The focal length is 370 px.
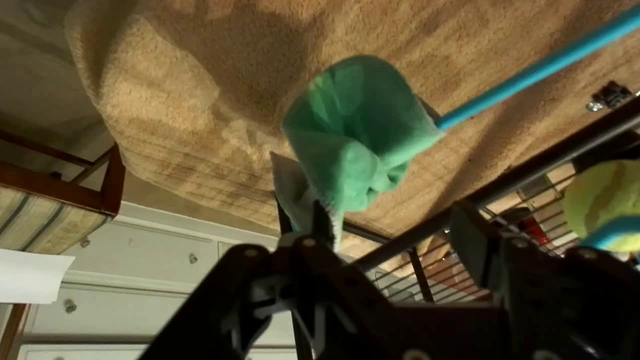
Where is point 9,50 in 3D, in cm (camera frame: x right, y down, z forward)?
(-91.0, -38.1, 106.8)

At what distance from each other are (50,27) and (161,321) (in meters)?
1.115

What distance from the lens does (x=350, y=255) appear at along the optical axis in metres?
0.626

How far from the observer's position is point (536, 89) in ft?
1.207

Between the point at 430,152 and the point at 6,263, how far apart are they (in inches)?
49.37

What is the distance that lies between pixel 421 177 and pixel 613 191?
0.255 meters

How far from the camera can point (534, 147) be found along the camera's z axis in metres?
0.470

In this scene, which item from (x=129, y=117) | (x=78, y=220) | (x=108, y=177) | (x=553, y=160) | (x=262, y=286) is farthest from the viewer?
(x=108, y=177)

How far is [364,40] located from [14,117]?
1.434 m

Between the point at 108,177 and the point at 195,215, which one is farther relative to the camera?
the point at 195,215

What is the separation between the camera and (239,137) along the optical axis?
1.174 feet

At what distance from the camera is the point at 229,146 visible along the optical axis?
0.367 metres

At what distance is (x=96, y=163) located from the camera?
48.11 inches

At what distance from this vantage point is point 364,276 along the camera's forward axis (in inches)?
3.83

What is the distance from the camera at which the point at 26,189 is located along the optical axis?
0.884 meters

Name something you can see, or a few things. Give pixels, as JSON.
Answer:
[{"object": "cloth", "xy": [360, 130]}]

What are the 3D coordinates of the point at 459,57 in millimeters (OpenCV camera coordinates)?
(125, -113, 335)

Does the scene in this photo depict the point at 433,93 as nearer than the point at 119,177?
Yes
